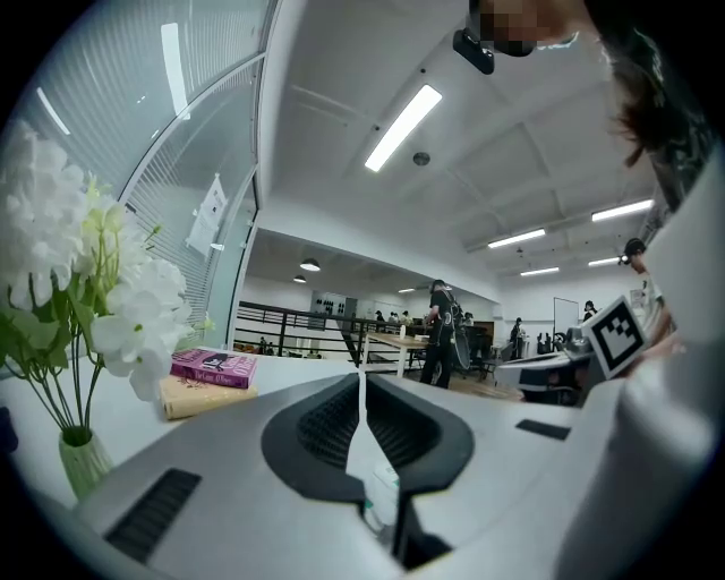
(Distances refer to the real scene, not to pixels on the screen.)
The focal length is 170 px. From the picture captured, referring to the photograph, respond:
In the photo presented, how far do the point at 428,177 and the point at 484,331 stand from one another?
3.333 m

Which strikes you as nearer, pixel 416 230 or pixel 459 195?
pixel 459 195

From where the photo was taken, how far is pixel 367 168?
2.757 meters

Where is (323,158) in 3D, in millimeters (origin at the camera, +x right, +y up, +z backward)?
(-672, 2338, -2542)

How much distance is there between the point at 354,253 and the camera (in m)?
3.054

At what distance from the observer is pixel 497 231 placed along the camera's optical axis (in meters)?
3.762

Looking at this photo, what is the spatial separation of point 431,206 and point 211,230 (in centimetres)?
399.0

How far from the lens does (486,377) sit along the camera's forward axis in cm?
295.4

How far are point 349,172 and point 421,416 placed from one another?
142.86 inches

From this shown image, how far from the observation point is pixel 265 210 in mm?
2392

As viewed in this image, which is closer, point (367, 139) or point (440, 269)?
point (367, 139)

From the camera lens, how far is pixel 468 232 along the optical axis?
4.136 metres

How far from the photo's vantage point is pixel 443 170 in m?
2.554

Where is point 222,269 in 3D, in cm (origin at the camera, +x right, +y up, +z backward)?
(-141.7, 21.5, -145.9)

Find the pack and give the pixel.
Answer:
[383, 482]

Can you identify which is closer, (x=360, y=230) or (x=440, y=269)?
(x=360, y=230)

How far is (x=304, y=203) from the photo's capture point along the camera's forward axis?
8.873 feet

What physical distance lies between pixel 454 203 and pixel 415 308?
322.4 centimetres
